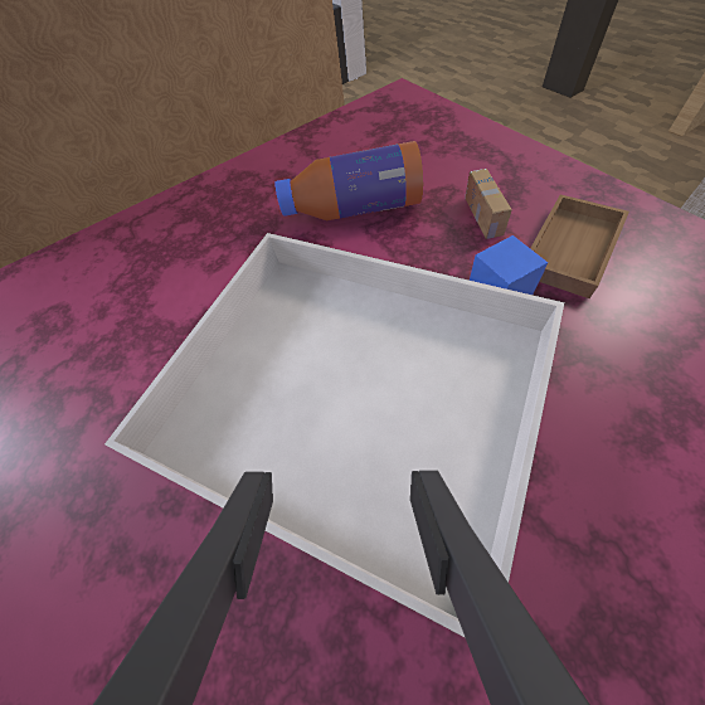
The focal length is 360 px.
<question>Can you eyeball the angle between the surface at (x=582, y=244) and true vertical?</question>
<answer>90°</answer>
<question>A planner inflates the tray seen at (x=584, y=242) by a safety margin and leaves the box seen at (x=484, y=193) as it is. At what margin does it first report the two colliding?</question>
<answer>2.5 centimeters</answer>
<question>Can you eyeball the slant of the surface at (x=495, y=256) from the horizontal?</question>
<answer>0°</answer>
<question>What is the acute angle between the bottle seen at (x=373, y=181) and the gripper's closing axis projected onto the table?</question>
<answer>7°</answer>
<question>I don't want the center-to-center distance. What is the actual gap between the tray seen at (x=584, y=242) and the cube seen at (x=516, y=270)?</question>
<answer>0.5 centimeters</answer>
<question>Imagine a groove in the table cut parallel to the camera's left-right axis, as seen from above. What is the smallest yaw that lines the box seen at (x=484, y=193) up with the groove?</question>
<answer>81°</answer>
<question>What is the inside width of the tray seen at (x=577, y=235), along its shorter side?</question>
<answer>4.7 centimeters</answer>
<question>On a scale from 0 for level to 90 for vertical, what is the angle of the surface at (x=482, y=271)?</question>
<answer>89°</answer>
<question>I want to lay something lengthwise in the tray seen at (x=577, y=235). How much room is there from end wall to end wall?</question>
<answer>8.2 centimeters</answer>
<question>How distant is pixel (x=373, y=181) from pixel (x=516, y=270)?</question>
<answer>14.2 centimeters</answer>
